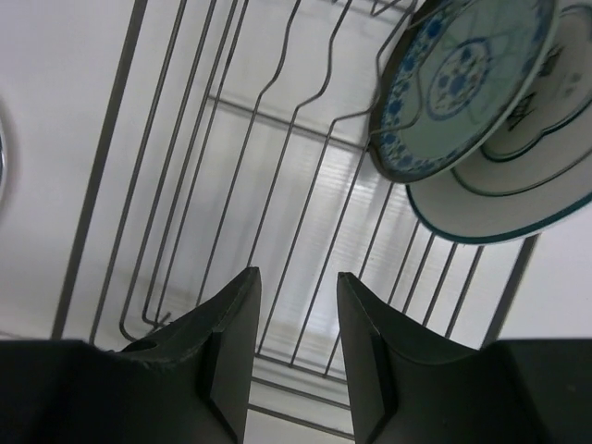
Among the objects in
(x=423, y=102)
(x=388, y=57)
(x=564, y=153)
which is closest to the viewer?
(x=564, y=153)

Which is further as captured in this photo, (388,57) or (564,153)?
(388,57)

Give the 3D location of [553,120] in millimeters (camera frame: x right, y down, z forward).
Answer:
(129, -54, 184)

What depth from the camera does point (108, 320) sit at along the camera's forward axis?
323 millimetres

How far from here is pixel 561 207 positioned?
0.486ft

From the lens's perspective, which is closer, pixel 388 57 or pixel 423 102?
pixel 423 102

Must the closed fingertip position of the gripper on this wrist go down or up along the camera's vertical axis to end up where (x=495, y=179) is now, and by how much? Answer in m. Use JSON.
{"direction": "up", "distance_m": 0.049}

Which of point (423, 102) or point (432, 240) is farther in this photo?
point (432, 240)

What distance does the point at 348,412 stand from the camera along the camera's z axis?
13.14 inches

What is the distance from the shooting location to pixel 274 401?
332 mm

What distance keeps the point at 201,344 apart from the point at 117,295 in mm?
289

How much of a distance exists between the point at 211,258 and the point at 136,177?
9.4cm

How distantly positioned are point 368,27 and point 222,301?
10.89 inches

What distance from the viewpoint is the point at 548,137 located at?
18.5 cm

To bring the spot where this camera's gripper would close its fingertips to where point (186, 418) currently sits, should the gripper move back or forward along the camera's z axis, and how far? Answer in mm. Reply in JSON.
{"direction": "back", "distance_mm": 89}

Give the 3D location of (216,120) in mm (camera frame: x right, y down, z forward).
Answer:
(-72, -88, 303)

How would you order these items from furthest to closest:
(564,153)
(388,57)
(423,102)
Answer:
(388,57)
(423,102)
(564,153)

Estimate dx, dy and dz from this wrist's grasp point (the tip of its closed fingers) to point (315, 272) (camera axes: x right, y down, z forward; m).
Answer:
(0.014, 0.018, 0.165)

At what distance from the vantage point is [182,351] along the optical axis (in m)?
0.068

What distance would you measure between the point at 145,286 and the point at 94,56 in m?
0.198

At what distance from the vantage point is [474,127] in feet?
0.643

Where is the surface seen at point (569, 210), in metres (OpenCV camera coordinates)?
(0.106, -0.006, 0.143)

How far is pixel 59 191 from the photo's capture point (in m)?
0.310

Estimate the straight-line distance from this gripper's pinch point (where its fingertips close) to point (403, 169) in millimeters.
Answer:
132

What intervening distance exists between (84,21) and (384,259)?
1.045 ft

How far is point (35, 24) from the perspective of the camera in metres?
0.296

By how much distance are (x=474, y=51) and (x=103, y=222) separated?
0.311 metres
